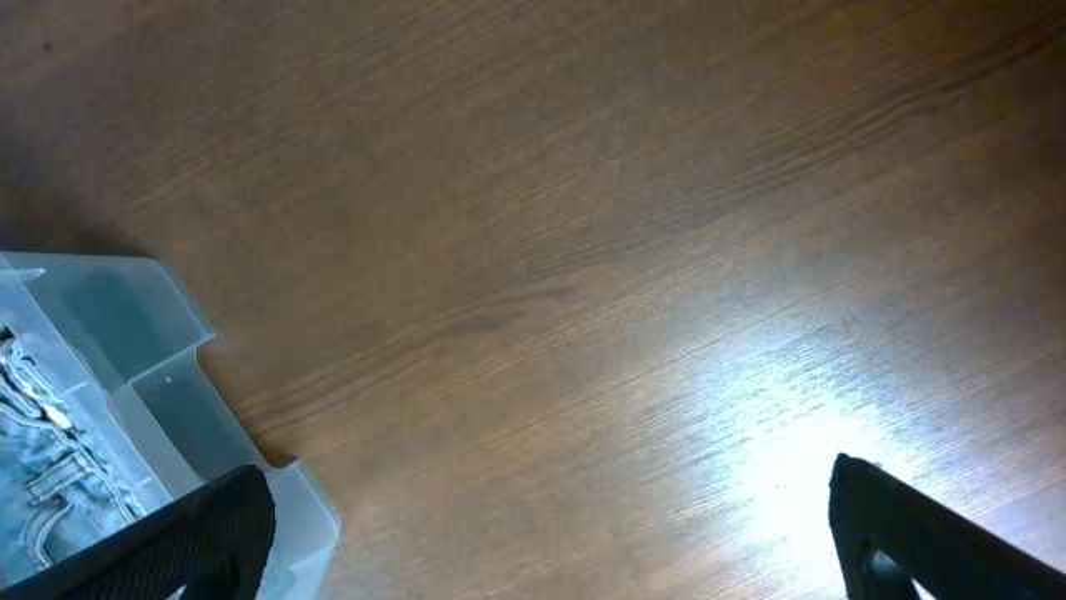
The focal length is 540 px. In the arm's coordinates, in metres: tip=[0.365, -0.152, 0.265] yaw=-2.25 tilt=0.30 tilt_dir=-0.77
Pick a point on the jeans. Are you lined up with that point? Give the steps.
Jeans: pixel (69, 505)
Going straight down, the gripper lands at: (518, 296)
Offset right in the image ≈ -0.237 m
Offset up in the image ≈ -0.100 m
Image right, in the arm's axes = (cos(yaw), sin(yaw)) = (cos(-2.25), sin(-2.25)) = (-0.628, -0.778)
Image up, in the arm's axes = (-sin(yaw), cos(yaw)) = (0.778, -0.628)
Move = offset right × image right + offset up × image up = -0.237 × (-0.628, -0.778) + (-0.100) × (0.778, -0.628) = (0.071, 0.247) m
Goal = tip + move = (0.365, -0.152) + (0.071, 0.247) = (0.436, 0.095) m
Distance to move = √(0.071² + 0.247²) = 0.257 m
Lined up (within 0.02 m)? 0.257 ≥ 0.02, so no
